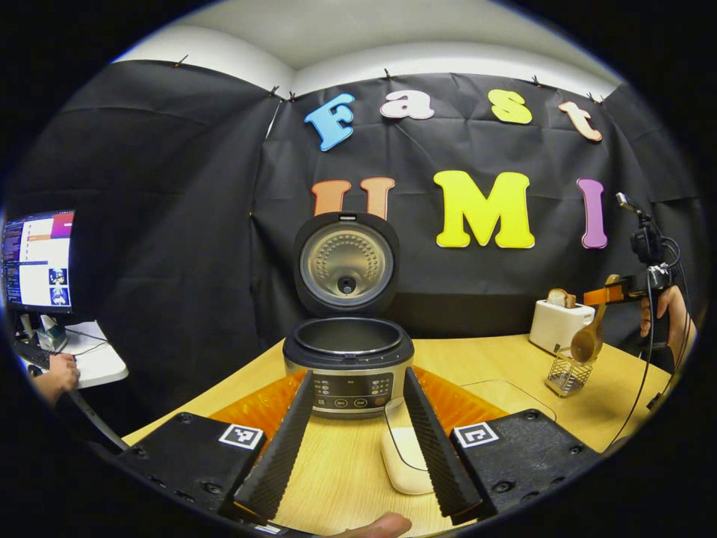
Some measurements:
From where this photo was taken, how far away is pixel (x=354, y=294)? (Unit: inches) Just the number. 19.2
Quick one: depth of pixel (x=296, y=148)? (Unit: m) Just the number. 0.879
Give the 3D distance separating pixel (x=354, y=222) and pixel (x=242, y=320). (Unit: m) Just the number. 0.694
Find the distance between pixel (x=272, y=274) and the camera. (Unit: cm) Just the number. 88.2
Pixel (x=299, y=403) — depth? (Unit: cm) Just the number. 10.1
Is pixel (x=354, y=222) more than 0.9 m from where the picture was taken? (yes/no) no
